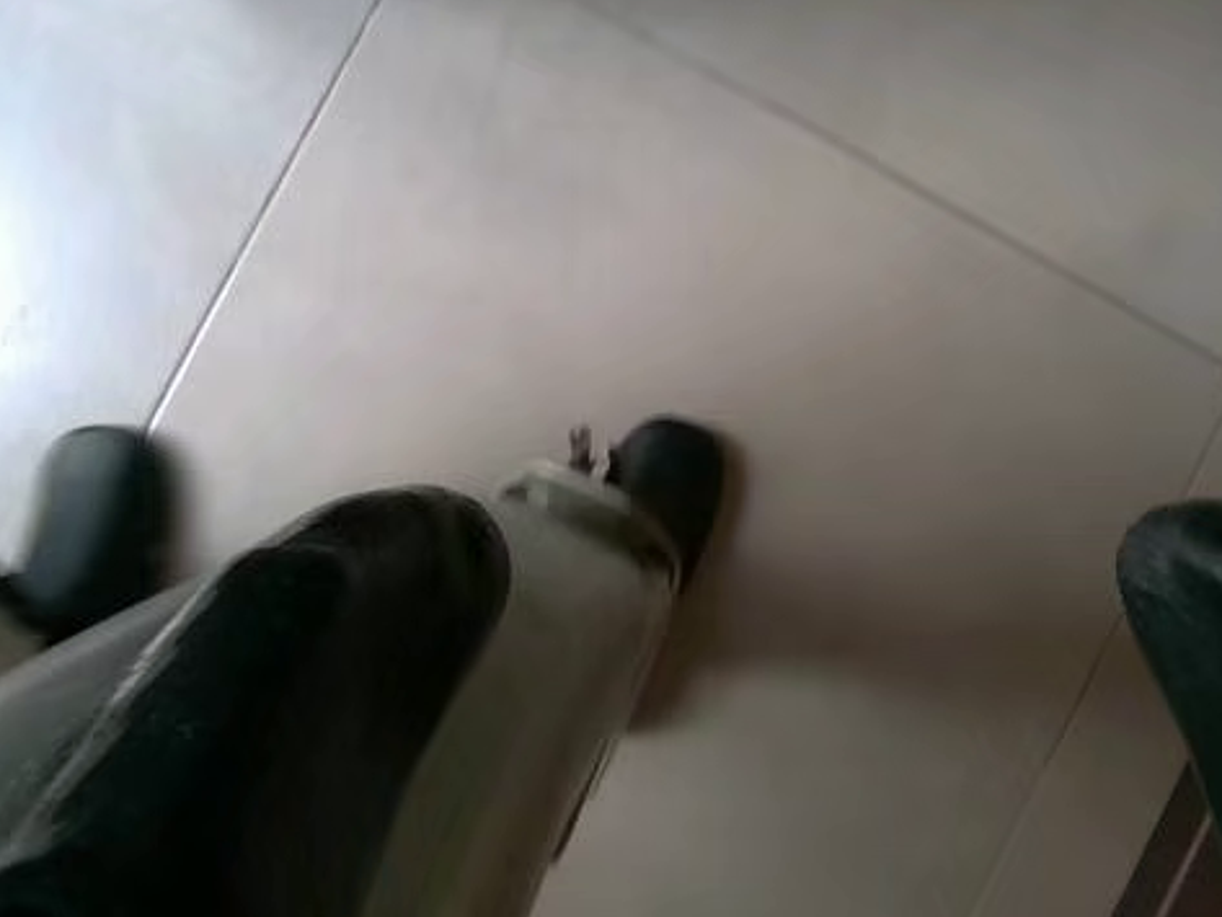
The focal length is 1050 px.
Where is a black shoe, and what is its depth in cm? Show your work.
Position in the image: (670, 461)
Edge pixels: (639, 426), (710, 527)
Size in the image = sqrt((710 - 639)**2 + (527 - 426)**2) = 123 px
Real size ~ 7.3 cm
Depth = focal length * real size / size in the image = 1050 * 7.3 / 123 = 62.3 cm
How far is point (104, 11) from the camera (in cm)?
60.1
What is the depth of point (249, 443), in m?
0.620
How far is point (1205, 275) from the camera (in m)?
0.654
